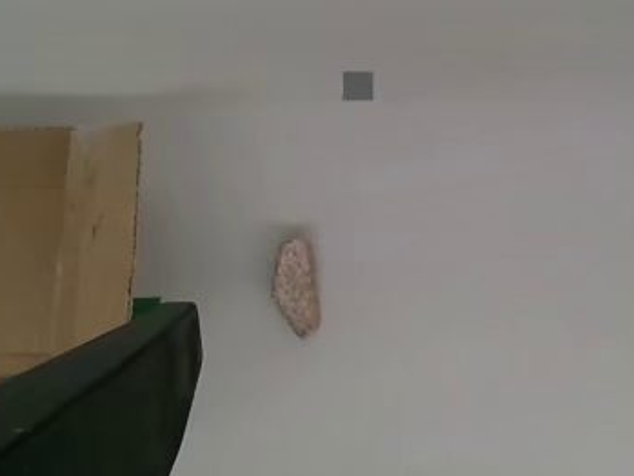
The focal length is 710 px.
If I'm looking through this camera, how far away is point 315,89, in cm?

56.9

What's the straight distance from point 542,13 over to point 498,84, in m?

0.079

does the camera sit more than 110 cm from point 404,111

No.

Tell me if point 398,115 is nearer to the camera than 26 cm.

No.

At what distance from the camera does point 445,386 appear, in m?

0.508

